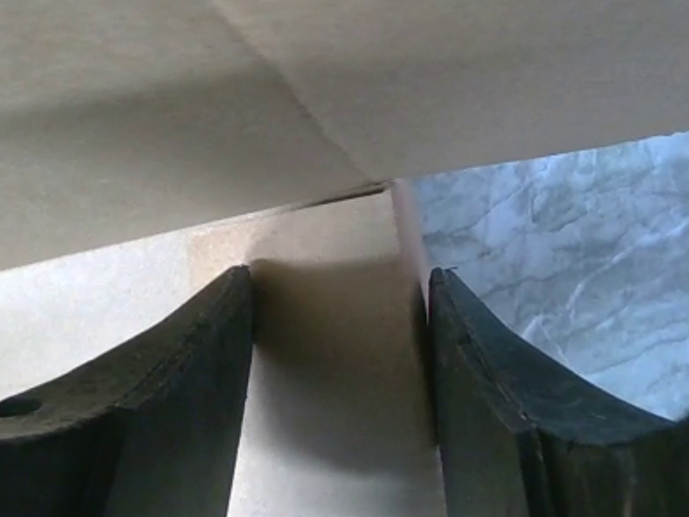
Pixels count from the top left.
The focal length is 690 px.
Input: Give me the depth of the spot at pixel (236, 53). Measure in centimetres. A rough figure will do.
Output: 6 cm.
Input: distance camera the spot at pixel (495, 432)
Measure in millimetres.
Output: 76 mm.
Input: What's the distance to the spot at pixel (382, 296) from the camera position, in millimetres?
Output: 142 mm.
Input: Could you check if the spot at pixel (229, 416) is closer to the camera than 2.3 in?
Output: No.
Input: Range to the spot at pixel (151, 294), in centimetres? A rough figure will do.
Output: 21 cm.
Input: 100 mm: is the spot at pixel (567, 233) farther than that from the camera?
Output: Yes.
